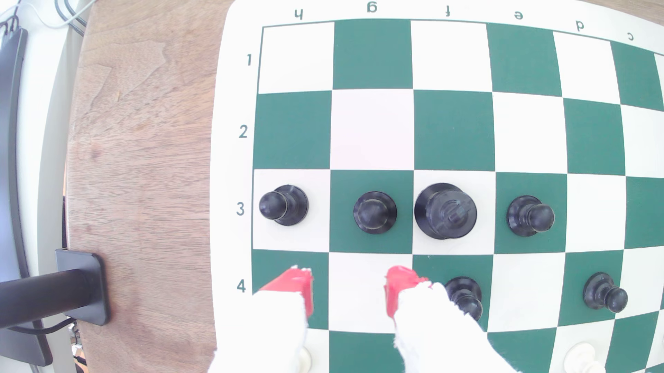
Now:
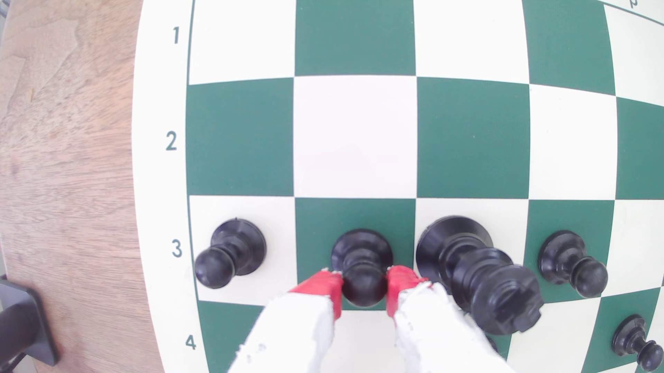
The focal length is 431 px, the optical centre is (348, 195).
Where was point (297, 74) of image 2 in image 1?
[334, 87]
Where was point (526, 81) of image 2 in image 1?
[490, 90]
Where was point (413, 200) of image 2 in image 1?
[411, 171]
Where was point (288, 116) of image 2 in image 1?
[328, 115]
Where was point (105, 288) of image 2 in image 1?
[173, 246]
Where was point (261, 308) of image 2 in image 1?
[300, 252]
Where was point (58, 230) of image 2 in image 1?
[135, 201]
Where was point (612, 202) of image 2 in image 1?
[565, 175]
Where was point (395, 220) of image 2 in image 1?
[399, 186]
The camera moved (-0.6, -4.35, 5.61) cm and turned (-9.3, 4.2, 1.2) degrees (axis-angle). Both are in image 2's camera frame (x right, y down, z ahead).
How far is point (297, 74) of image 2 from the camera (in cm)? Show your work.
In image 1: (334, 87)
Lens distortion: small
Corrected for the turn = (334, 87) rotated by (9.3, -4.2, -1.2) degrees = (297, 9)
Shift in y = 9 - 74 = -65 px
Pixels from centre = 9 - 195 = -186 px
Depth = (focal length * move down - pixels from centre * move ahead) / shift = (431 * (-4.35) - (-186) * 5.61) / (-65) = (-1874.85 - (-1043.46)) / (-65) = -831.39 / (-65) = 12.8 cm
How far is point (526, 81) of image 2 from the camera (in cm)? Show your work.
In image 1: (490, 90)
Lens distortion: too large to triangulate
Estimated depth ~ 12.3 cm
